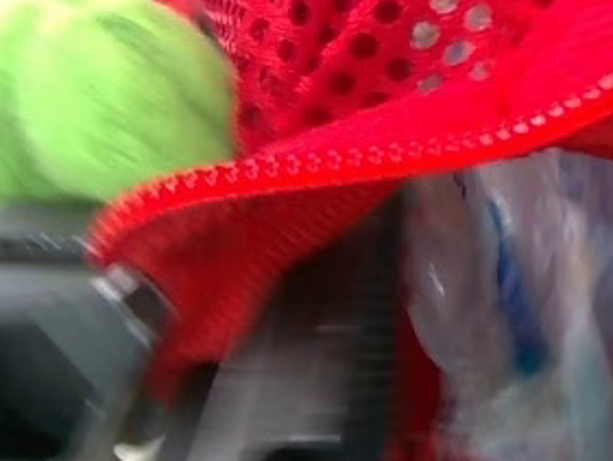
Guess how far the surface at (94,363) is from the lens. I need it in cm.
7.6

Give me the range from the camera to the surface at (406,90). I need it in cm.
8.6

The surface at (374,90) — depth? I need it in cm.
8.9

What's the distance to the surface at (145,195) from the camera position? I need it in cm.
6.9

